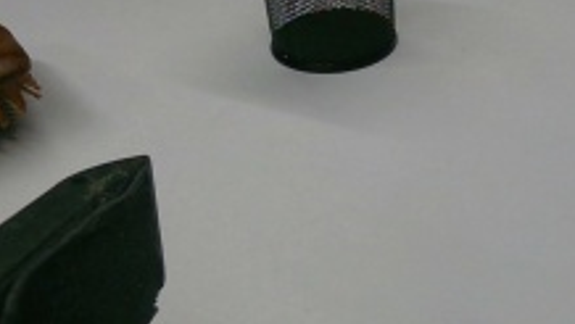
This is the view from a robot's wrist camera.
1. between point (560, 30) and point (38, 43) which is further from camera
point (38, 43)
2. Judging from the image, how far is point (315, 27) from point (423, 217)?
approx. 145 mm
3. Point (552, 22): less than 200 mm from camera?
no
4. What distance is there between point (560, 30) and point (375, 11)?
approx. 130 mm
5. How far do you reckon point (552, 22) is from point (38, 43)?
approx. 360 mm
